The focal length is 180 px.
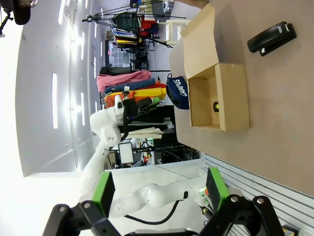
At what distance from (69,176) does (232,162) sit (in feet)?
6.271

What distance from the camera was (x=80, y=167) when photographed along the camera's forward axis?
4.314 m

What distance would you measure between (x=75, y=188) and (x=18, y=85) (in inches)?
60.68

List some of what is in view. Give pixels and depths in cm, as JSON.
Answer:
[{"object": "stapler", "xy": [272, 37], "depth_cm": 27.9}]

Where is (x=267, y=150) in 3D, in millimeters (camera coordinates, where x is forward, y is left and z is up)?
(384, -275, -72)

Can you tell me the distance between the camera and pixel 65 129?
3599 mm

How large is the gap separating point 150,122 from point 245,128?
1.692 meters

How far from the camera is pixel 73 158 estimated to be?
12.757ft

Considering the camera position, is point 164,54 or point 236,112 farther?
point 164,54

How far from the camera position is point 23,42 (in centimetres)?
185.1

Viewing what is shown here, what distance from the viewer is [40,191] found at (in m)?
1.742

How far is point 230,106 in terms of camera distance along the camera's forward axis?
1.438ft

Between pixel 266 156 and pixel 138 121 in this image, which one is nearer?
pixel 266 156

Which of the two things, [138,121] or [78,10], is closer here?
[138,121]

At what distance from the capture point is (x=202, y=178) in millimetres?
993

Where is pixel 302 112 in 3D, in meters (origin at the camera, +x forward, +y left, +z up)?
(0.269, -0.289, 0.017)

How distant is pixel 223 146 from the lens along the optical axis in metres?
0.600

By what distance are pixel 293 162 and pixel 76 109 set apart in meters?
4.964
